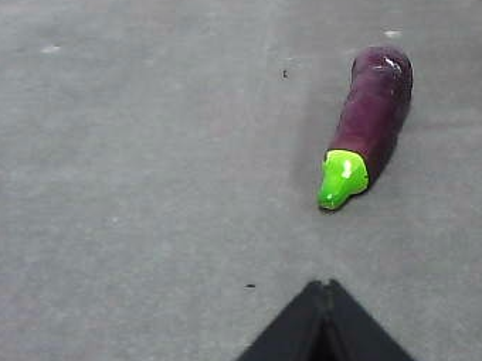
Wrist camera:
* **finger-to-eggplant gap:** 11.2 inches
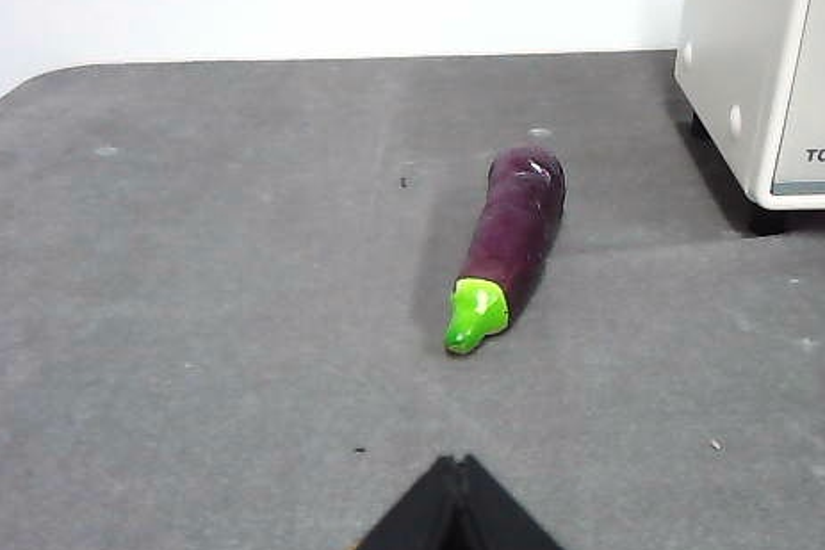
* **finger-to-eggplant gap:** 11.5 inches
